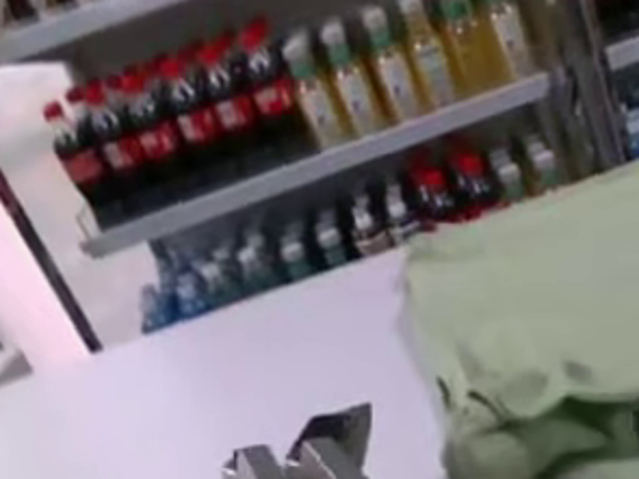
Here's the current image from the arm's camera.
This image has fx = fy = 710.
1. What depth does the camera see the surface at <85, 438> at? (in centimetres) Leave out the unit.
44.3
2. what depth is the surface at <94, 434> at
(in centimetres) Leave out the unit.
44.5
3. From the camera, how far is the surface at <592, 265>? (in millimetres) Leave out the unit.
393
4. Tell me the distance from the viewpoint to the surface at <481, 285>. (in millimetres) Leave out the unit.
421
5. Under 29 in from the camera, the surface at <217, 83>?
no
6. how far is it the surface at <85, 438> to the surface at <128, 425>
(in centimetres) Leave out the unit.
2.6
